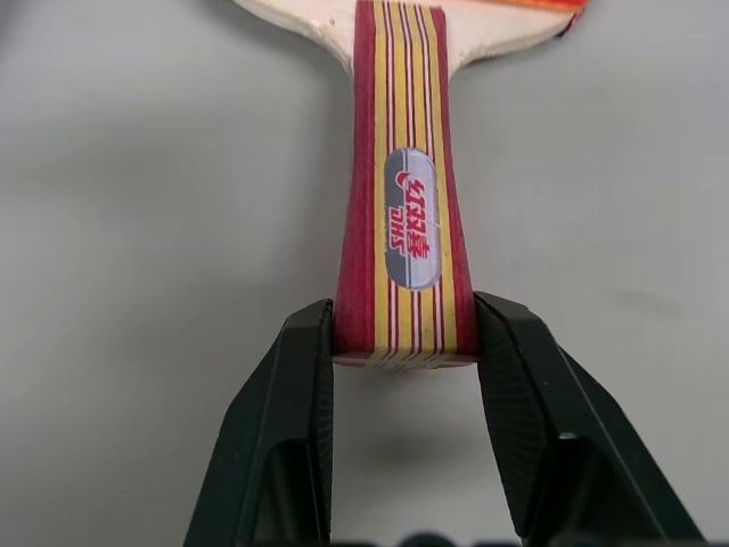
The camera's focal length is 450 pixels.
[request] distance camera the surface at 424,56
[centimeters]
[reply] 11.6 cm
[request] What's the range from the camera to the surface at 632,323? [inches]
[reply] 5.2 in
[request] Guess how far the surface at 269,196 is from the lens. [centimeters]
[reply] 14.1 cm
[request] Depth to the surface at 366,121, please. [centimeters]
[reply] 10.5 cm
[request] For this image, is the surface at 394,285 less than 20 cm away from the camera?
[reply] Yes
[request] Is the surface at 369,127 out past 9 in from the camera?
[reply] No
